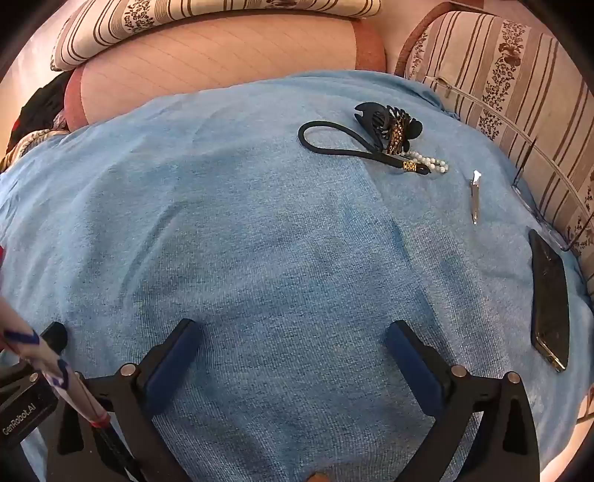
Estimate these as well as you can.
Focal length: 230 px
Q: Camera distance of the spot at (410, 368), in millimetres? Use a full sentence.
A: The range from the camera to the spot at (410, 368) is 77 mm.
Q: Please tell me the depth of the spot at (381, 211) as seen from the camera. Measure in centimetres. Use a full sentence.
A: The spot at (381, 211) has a depth from the camera of 14.0 cm.
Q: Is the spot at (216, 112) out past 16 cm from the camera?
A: Yes
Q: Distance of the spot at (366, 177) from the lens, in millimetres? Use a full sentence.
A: The camera sees the spot at (366, 177) at a depth of 156 mm.
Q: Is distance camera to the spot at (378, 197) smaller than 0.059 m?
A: No
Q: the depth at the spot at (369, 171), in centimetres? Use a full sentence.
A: The z-distance from the camera to the spot at (369, 171) is 16.4 cm.
